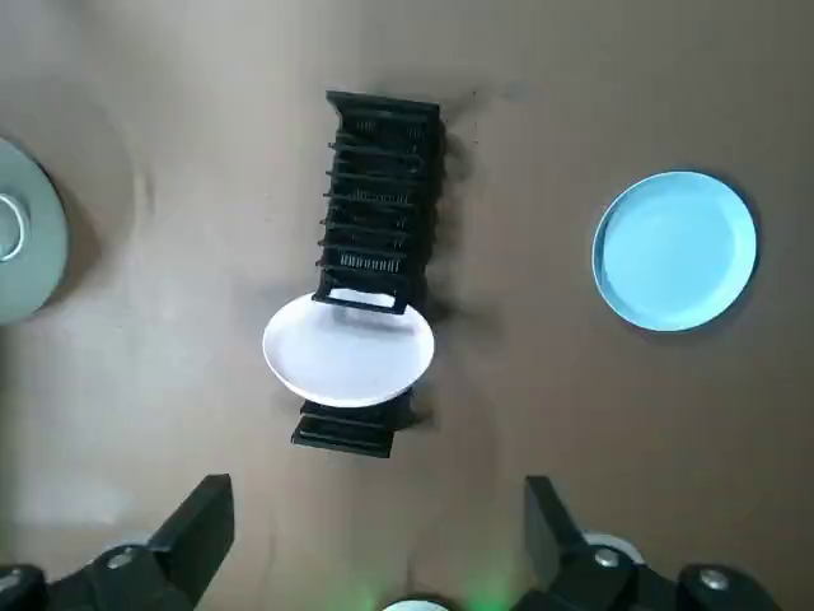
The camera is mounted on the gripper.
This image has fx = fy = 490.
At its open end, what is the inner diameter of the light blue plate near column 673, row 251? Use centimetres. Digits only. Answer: 17
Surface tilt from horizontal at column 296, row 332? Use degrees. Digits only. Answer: 63
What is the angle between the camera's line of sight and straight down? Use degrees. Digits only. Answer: 11
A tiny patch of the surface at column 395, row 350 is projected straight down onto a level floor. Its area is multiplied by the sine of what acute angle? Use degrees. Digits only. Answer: 24
